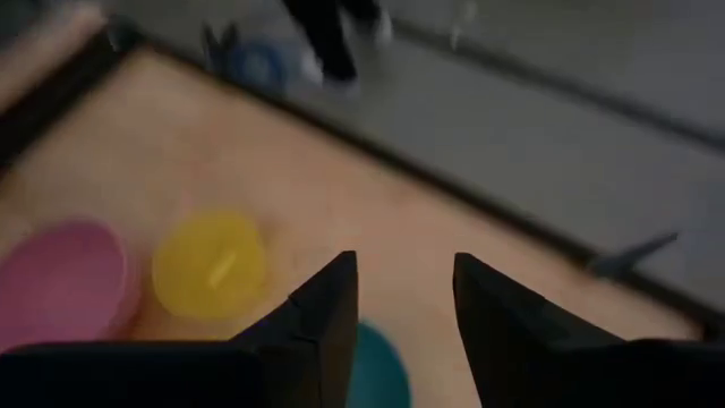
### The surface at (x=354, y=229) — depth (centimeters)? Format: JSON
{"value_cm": 43.5}

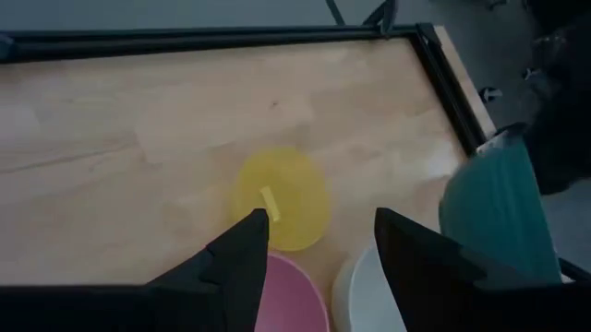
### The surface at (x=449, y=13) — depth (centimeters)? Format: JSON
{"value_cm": 265.1}

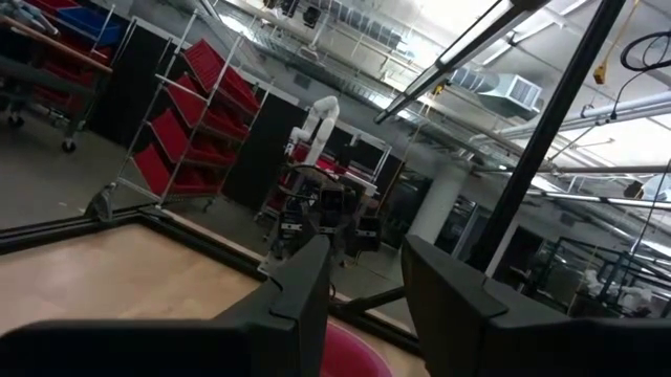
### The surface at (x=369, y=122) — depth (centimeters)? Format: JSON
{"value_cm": 447.4}

